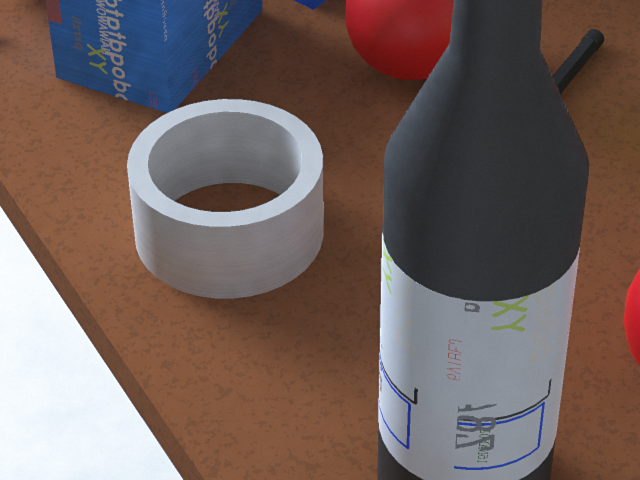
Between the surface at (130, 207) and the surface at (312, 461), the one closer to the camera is the surface at (312, 461).
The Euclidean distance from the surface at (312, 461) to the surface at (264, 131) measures 7 inches.
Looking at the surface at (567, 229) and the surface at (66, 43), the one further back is the surface at (66, 43).
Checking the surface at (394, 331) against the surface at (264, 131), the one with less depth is the surface at (394, 331).
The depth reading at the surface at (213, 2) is 39 inches.
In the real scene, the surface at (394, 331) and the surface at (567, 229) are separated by 3 inches, point to point.
